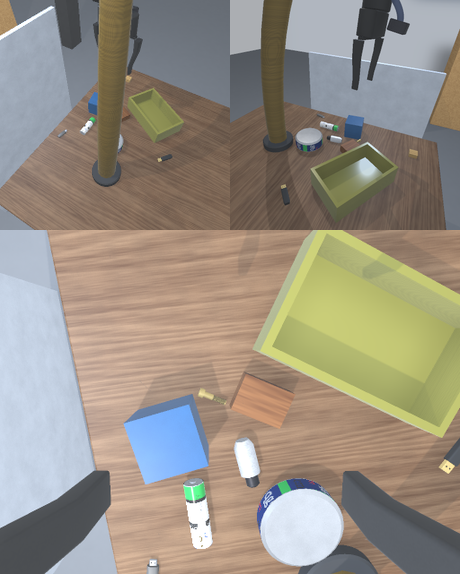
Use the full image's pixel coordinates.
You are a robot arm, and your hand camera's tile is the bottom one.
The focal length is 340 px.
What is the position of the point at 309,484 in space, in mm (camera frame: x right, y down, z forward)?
(81, 85, 348)

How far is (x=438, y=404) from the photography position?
1.053 feet

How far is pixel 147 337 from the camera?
0.332 meters

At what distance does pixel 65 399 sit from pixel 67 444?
5.52 inches

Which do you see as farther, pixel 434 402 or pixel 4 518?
pixel 4 518

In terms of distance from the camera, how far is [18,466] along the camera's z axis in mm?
777

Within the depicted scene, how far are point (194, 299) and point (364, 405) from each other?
204 mm

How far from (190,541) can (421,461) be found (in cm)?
26.6

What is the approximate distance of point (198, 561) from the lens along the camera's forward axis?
378 millimetres

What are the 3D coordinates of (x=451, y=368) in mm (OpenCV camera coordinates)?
(210, -32, 325)

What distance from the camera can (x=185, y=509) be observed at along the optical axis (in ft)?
1.203

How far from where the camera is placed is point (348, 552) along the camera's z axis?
1.222ft

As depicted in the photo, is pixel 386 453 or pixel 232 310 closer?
pixel 232 310

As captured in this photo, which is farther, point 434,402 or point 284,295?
point 434,402

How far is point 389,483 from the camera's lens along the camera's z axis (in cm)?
37.4

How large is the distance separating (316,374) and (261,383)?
5.4cm

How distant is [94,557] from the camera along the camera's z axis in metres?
1.271

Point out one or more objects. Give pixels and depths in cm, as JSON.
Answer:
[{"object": "cube", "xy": [168, 439], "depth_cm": 29.3}, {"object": "can", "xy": [299, 522], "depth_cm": 33.8}, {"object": "battery", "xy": [198, 513], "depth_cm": 34.6}, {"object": "bolt", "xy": [210, 397], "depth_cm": 33.9}, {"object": "bin", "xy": [368, 329], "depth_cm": 34.0}, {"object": "block", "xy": [261, 400], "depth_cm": 32.5}]
